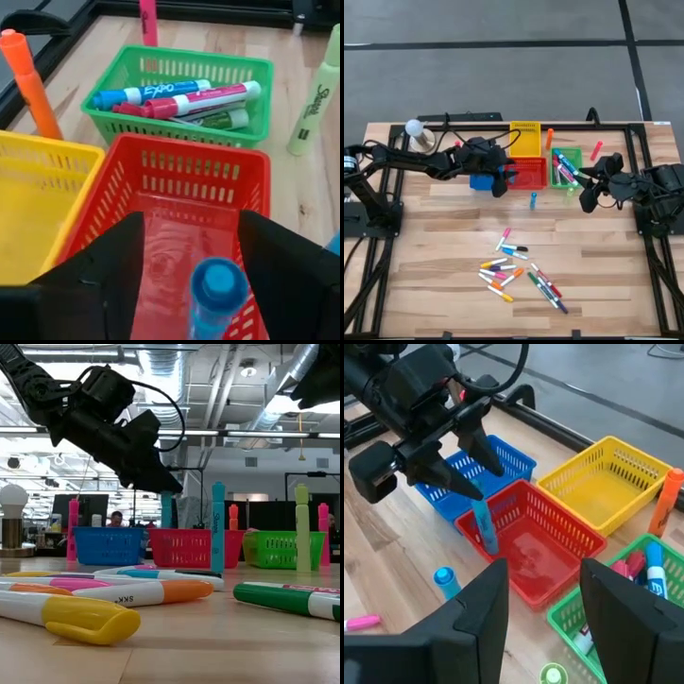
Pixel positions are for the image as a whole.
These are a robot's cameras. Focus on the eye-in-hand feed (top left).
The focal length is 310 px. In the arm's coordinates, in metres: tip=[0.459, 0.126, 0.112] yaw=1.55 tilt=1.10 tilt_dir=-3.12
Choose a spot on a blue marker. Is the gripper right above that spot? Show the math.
Blue marker: at (216, 282)
Spot straight below the gripper: (198, 327)
Offset right in the image: about 0.005 m
Offset up in the image: about -0.022 m (measured in the arm's xy plane; from this camera angle, the point appears above the landing spot)
Image right, in the arm's axes = (cos(yaw), sin(yaw)) = (cos(1.55), sin(1.55)) = (0.021, 1.000)
Image up, in the arm's axes = (-sin(yaw), cos(yaw)) = (-1.000, 0.021)
Move = offset right * image right + offset up * image up = 0.005 * (0.021, 1.000) + (-0.022) * (-1.000, 0.021) = (0.022, 0.005) m
Target = tip + move = (0.459, 0.126) + (0.022, 0.005) = (0.481, 0.131) m
Length of the move = sqrt(0.022^2 + 0.005^2) = 0.023 m
Lined up (within 0.02 m)? 0.023 >= 0.02, so no
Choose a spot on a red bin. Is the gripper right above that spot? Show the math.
Red bin: at (203, 165)
Spot straight below the gripper: (198, 327)
Offset right in the image: about 0.011 m
Offset up in the image: about 0.101 m
Image right, in the arm's axes = (cos(yaw), sin(yaw)) = (cos(1.55), sin(1.55)) = (0.021, 1.000)
Image up, in the arm's axes = (-sin(yaw), cos(yaw)) = (-1.000, 0.021)
Move = offset right * image right + offset up * image up = 0.011 * (0.021, 1.000) + 0.101 * (-1.000, 0.021) = (-0.101, 0.013) m
Target = tip + move = (0.459, 0.126) + (-0.101, 0.013) = (0.358, 0.139) m
Length of the move = sqrt((-0.101)^2 + 0.013^2) = 0.102 m
Lined up (within 0.02 m)? 0.102 >= 0.02, so no
